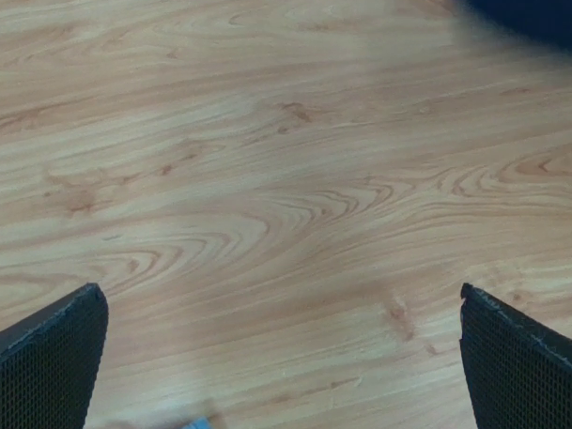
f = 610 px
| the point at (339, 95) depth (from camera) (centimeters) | 49.8 |
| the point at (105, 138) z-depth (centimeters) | 47.8 |
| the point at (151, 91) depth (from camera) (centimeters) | 49.0 |
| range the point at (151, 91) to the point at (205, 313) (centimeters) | 18.3 |
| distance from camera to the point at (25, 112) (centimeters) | 48.0 |
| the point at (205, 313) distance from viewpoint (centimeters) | 44.4 |
